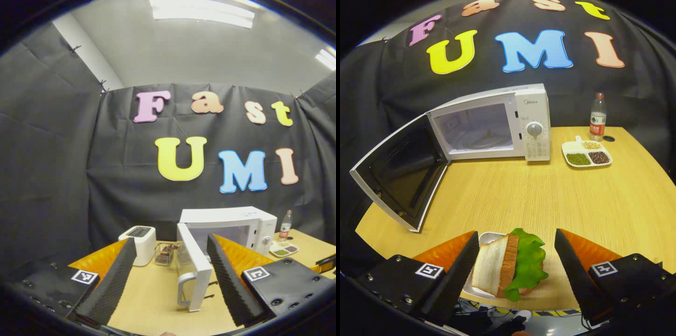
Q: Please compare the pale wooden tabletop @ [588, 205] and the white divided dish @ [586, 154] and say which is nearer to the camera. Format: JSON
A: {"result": "pale wooden tabletop"}
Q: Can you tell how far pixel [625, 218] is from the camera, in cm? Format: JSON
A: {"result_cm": 23.0}
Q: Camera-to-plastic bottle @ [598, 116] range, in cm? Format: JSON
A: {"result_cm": 45.3}
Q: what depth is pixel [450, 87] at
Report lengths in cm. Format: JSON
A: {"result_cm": 64.1}
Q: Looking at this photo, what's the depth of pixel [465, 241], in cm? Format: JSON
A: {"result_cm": 11.6}
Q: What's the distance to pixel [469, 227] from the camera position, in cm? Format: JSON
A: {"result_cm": 29.6}
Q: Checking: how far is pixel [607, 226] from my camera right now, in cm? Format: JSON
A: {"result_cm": 23.2}
